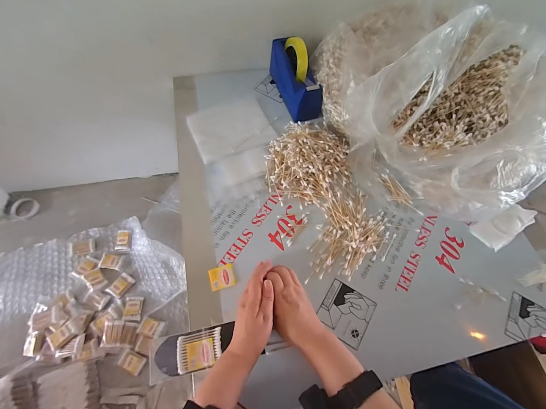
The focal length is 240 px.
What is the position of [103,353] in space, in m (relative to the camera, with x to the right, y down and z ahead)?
(-0.523, 0.459, 0.744)

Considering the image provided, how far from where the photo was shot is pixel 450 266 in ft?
1.62

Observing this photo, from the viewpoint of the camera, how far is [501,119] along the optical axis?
555mm

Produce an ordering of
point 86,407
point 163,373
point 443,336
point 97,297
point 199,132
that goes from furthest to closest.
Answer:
point 97,297 > point 86,407 > point 199,132 > point 443,336 > point 163,373

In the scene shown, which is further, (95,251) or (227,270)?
(95,251)

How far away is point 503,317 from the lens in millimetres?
457

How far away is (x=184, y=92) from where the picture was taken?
0.64m

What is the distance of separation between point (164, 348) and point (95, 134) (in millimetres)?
996

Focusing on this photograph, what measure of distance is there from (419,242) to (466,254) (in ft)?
0.31

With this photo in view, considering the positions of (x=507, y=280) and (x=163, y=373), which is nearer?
(x=163, y=373)

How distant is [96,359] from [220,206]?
2.213 ft

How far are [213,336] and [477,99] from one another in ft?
2.49

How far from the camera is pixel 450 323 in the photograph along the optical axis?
465 millimetres

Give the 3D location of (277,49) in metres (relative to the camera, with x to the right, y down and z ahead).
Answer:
(0.010, -0.392, 0.609)

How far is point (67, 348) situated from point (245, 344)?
73.7 centimetres

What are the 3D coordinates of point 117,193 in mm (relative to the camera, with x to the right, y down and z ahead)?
(-625, -45, 968)

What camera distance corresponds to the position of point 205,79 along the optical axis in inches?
26.53

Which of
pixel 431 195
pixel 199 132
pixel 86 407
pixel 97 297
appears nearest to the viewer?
pixel 431 195

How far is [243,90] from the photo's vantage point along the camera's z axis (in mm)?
668

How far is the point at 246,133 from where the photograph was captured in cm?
60.6

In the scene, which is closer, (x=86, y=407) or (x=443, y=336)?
(x=443, y=336)

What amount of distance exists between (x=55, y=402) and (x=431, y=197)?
3.561 feet

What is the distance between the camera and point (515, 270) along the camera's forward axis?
0.49 meters
